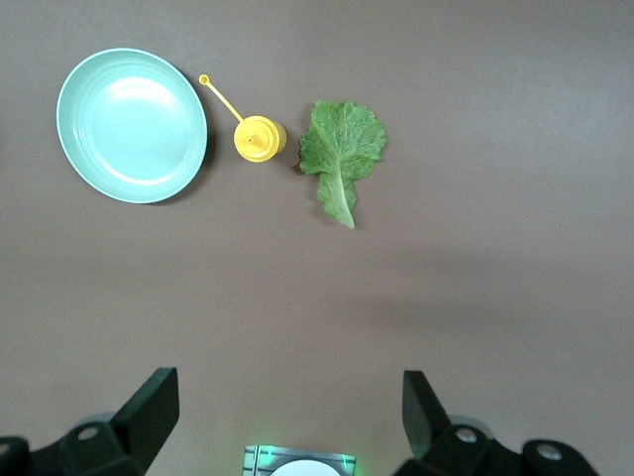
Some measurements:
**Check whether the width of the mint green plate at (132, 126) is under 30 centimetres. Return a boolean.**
true

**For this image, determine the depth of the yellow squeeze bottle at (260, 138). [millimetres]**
390

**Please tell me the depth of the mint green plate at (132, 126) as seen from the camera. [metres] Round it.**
0.53

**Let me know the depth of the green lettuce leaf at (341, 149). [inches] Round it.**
21

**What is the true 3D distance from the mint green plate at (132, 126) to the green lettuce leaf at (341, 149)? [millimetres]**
290

